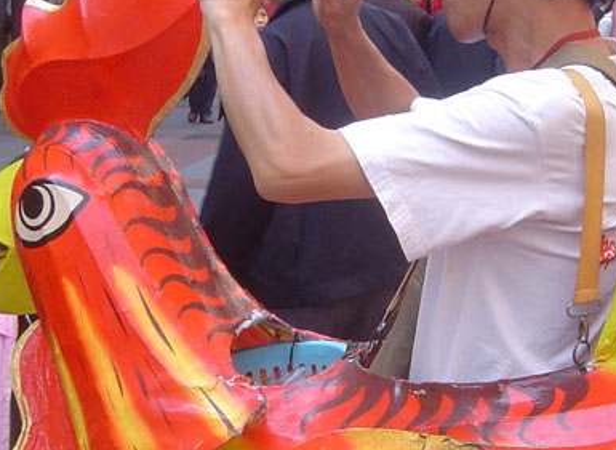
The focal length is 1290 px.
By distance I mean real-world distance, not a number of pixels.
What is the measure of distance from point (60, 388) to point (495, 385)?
0.72 meters

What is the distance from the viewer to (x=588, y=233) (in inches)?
66.3

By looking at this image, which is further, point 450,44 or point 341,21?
point 450,44

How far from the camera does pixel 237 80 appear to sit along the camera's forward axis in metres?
1.67

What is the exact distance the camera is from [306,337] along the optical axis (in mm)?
2130

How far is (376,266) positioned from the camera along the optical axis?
314 centimetres

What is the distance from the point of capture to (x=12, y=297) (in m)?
2.13

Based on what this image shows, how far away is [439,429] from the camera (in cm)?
165

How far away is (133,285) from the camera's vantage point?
179 centimetres

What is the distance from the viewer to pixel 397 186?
1604 millimetres

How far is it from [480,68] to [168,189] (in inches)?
125

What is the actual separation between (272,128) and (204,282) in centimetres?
35

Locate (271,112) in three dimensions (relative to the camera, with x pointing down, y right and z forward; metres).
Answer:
(-0.14, -0.05, 1.63)

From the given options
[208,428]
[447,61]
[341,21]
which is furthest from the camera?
[447,61]

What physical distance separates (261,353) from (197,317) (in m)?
0.28

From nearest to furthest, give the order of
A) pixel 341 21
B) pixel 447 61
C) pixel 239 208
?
pixel 341 21
pixel 239 208
pixel 447 61

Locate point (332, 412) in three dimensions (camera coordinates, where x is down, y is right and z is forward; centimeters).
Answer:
(25, 3, 172)

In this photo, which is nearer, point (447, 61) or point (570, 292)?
point (570, 292)

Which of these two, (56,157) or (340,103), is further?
(340,103)

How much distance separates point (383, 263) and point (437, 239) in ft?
5.03

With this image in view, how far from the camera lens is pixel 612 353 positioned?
1673 mm

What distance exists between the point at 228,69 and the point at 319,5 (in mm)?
637

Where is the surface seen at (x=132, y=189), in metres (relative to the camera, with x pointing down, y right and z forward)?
(-0.05, -0.26, 1.88)
